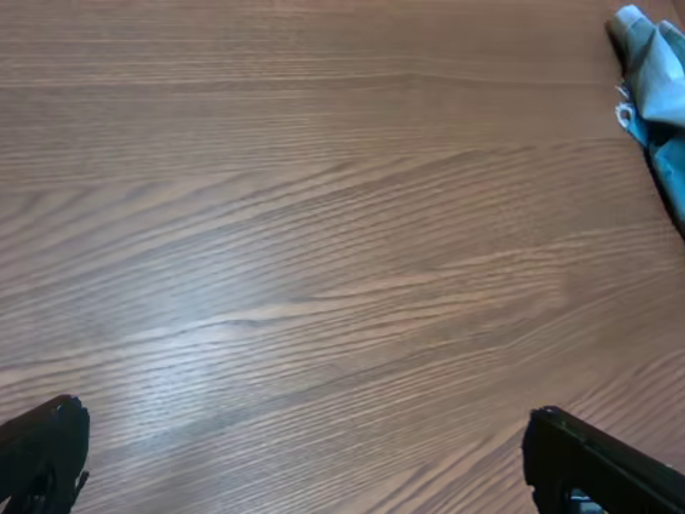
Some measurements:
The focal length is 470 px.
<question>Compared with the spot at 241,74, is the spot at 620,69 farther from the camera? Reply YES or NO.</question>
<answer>YES.</answer>
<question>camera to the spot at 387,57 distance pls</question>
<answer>52.3cm.</answer>
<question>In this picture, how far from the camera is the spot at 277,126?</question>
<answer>43.5cm.</answer>
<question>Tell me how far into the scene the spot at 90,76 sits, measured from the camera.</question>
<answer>37.0cm.</answer>
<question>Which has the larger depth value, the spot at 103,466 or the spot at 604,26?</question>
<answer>The spot at 604,26.</answer>
